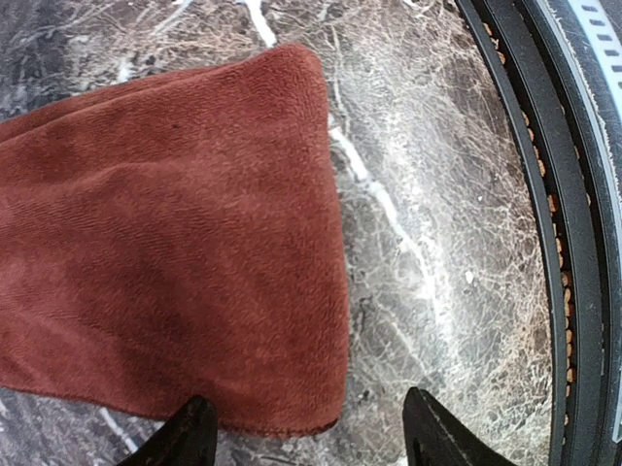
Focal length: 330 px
Looking through the camera, the spot at pixel [500, 205] is about 129 mm away.
The spot at pixel [282, 243] and the spot at pixel [161, 440] are 71 mm apart.
The estimated distance from the spot at pixel [500, 205] to the spot at pixel [333, 349] is 94 mm.
The distance from the camera to the spot at pixel [361, 278] comes out to 131 mm.
The distance from the camera to the spot at pixel [161, 440] is 64 mm.
The distance separating the spot at pixel [89, 275] and the spot at pixel [58, 240] is roughly 22 mm.
From the lens, the spot at pixel [58, 240] is about 117 mm away.
The spot at pixel [89, 275] appears at a camera distance of 118 mm.
